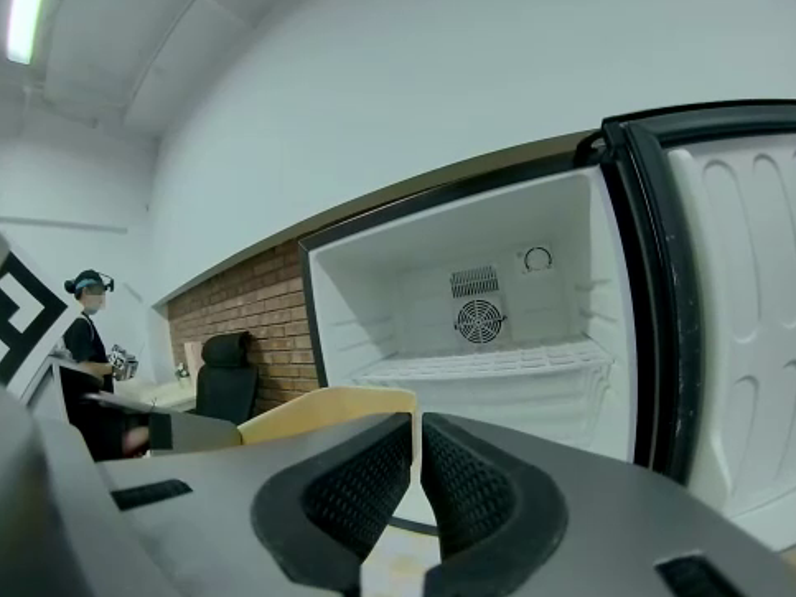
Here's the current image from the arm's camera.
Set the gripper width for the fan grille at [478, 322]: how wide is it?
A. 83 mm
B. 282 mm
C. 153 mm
A. 83 mm

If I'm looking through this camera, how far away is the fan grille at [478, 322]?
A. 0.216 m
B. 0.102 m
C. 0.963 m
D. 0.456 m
D. 0.456 m

